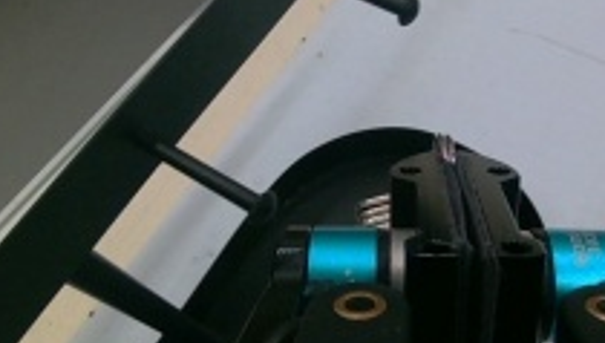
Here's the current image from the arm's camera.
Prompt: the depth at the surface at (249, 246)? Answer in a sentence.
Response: From the lens, the surface at (249, 246) is about 33.1 centimetres away.

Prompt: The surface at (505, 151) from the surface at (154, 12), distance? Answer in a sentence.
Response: The distance of the surface at (505, 151) from the surface at (154, 12) is about 122.9 centimetres.

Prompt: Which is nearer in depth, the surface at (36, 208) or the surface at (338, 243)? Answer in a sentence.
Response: Comparing the surface at (36, 208) with the surface at (338, 243), the nearer to the camera is the surface at (338, 243).

